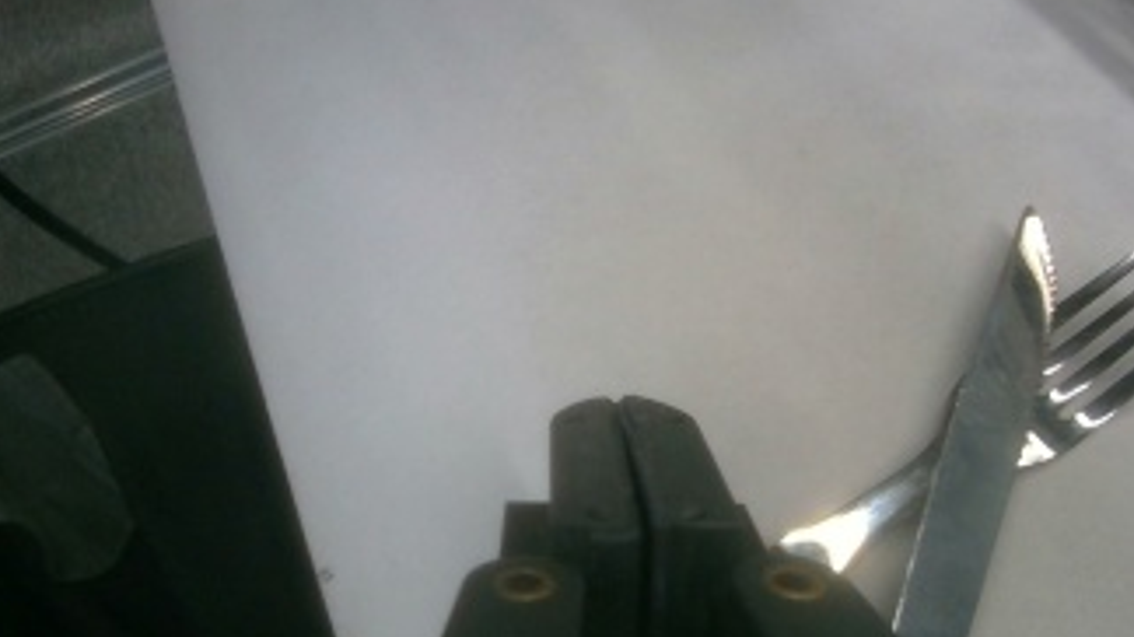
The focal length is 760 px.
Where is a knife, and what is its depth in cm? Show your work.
Pixel: (985, 432)
Opposite edges: (941, 435), (1015, 455)
Span in the image = √((1015 − 941)² + (455 − 435)²) = 77 px
Physical span ≈ 1.5 cm
Depth = focal length × physical span ÷ span in the image = 760 × 1.5 ÷ 77 = 14.8 cm
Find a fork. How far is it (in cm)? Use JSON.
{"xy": [831, 540], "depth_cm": 14.9}
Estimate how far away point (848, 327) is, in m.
0.17
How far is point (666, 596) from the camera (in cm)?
7.6
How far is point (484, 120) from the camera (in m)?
0.20
